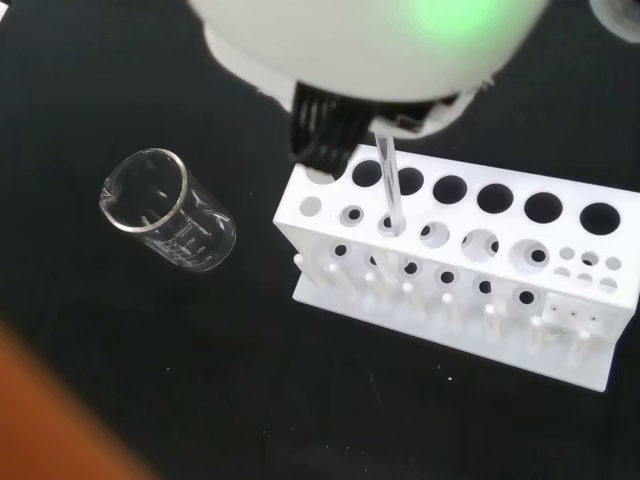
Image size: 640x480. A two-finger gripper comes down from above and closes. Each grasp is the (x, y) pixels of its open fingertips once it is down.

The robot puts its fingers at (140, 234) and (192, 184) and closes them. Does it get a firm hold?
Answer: No

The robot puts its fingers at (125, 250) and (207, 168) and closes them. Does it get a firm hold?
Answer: Yes

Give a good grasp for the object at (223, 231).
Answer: [[121, 247], [201, 162]]

